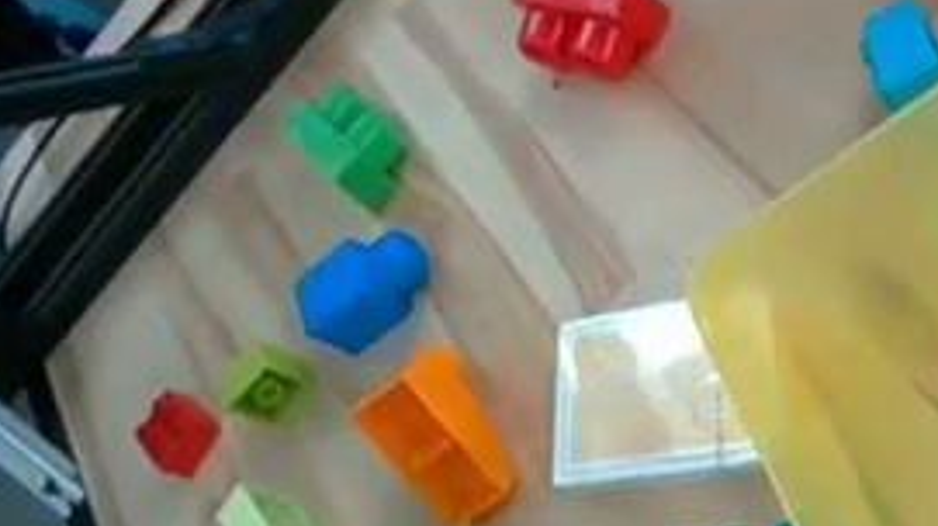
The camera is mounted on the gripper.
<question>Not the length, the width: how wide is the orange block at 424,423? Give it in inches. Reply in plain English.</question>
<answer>A gripper closing on the orange block at 424,423 needs an opening of about 1.6 in.</answer>
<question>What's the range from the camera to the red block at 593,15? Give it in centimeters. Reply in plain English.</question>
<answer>The red block at 593,15 lies at roughly 48.0 cm from the camera.</answer>
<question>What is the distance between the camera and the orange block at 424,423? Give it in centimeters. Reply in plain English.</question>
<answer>The estimated depth of the orange block at 424,423 from the camera is 44.9 cm.</answer>
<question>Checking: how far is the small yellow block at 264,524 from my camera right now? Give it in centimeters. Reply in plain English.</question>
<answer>The range from the camera to the small yellow block at 264,524 is 50.2 cm.</answer>
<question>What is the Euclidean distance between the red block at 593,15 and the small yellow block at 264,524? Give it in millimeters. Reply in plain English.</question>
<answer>The distance of the red block at 593,15 from the small yellow block at 264,524 is about 264 mm.</answer>
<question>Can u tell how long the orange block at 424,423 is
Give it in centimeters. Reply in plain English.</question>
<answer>Measured end to end, the orange block at 424,423 is approximately 6.3 cm.</answer>
